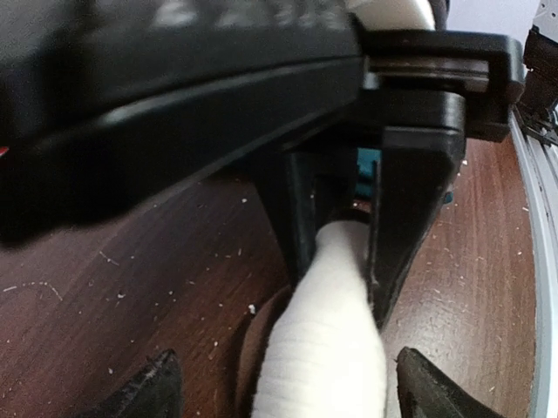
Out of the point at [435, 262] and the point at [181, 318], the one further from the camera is the point at [435, 262].
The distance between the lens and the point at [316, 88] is 3.5 centimeters.
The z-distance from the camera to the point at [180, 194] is 18.0 centimeters.
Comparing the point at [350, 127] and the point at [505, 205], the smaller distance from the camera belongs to the point at [350, 127].
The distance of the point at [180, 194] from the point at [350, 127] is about 13.4 centimeters.
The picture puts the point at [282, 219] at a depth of 9.9 centimeters.
